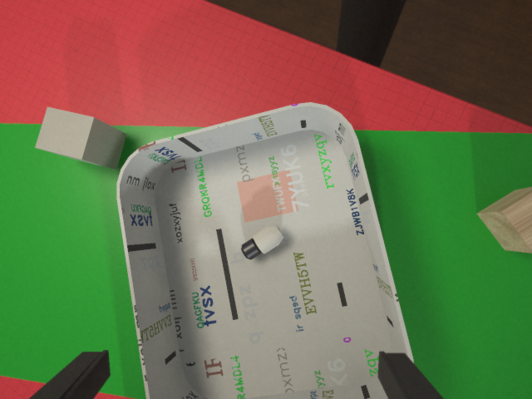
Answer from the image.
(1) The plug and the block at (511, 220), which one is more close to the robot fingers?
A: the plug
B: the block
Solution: A
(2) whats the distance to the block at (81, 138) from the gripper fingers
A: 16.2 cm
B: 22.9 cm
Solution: B
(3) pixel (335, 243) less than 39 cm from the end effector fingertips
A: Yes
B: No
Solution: A
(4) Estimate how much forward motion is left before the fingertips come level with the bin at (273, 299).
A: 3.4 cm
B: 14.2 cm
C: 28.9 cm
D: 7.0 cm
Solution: B
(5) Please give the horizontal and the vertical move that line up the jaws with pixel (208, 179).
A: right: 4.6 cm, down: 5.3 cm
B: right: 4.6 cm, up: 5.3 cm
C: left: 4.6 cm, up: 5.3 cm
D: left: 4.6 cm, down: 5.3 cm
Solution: C
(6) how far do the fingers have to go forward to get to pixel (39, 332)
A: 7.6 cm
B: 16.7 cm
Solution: B
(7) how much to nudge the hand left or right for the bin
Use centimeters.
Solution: Right: 1.3 cm.
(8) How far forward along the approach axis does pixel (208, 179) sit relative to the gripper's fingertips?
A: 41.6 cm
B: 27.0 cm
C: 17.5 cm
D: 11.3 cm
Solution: C
